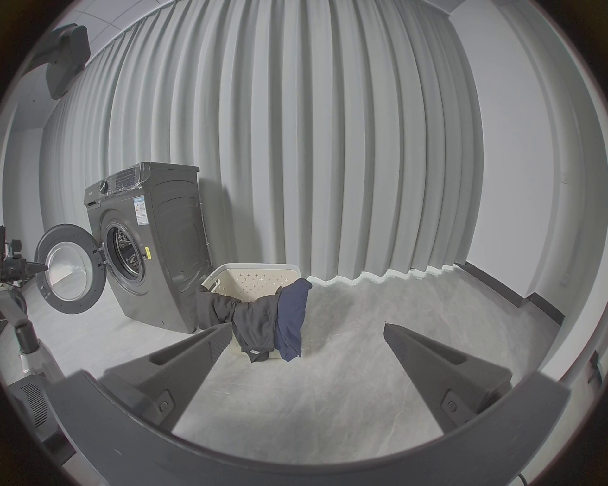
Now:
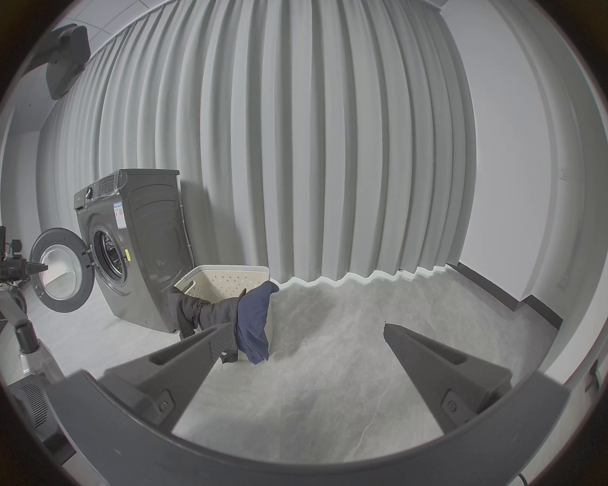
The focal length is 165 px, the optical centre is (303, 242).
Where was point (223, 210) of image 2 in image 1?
[242, 209]
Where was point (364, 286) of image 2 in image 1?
[379, 284]
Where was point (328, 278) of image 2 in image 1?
[344, 277]
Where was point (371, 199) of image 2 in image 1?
[387, 200]
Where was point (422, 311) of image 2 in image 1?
[435, 308]
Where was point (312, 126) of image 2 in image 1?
[333, 128]
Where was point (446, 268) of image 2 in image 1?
[454, 267]
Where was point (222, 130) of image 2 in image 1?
[242, 128]
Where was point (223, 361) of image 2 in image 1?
[253, 360]
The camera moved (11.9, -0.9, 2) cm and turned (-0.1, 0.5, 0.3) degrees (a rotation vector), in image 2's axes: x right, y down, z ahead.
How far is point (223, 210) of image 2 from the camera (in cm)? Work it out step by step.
Same point in image 1: (242, 209)
Lens distortion: too large to triangulate
Depth by eye ≈ 100.5 cm
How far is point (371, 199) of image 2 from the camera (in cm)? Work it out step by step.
Same point in image 1: (387, 200)
Lens distortion: too large to triangulate
Depth by eye ≈ 101.1 cm
